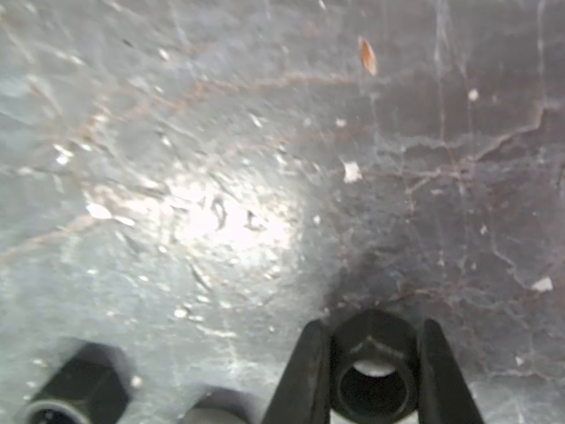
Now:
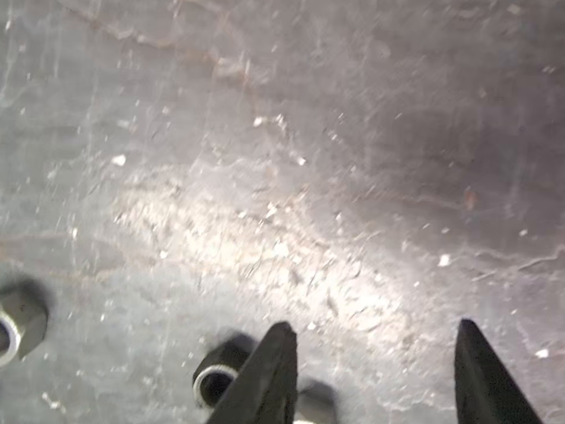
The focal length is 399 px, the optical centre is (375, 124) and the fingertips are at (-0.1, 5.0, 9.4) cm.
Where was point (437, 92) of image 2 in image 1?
out of view
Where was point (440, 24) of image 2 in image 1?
out of view
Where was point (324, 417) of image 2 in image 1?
out of view
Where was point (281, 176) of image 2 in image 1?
[58, 96]
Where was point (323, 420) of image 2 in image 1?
out of view
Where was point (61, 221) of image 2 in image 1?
out of view
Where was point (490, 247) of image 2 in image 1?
[422, 133]
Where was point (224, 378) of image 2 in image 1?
[60, 414]
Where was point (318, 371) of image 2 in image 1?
[209, 373]
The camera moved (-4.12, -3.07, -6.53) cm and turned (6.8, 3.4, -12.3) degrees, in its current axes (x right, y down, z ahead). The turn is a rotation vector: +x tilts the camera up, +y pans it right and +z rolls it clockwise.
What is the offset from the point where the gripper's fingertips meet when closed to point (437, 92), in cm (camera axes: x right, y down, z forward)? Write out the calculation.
Match in image 1: out of view, so can't triangulate
Depth ≈ 15.0 cm
Right of the camera = (x − centre x) × depth / focal length = (437 − 375) × 15.0 / 399 = 2.3 cm
Down from the camera = (y − centre y) × depth / focal length = (92 − 124) × 15.0 / 399 = -1.2 cm
Offset = (right, down, depth) − fingertips = (2.3, -1.2, 15.0) − (-0.1, 5.0, 9.4) = (2.4, -6.2, 5.6) cm
Would closing now pinch that exact spot? no
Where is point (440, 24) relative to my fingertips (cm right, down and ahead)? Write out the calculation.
Match in image 1: out of view, so can't triangulate
Depth ≈ 14.7 cm
Right of the camera ≈ 2.4 cm
Down from the camera ≈ -3.4 cm
Offset = (right, down, depth) − fingertips = (2.4, -3.4, 14.7) − (-0.1, 5.0, 9.4) = (2.5, -8.4, 5.3) cm
Would closing now pinch that exact spot? no
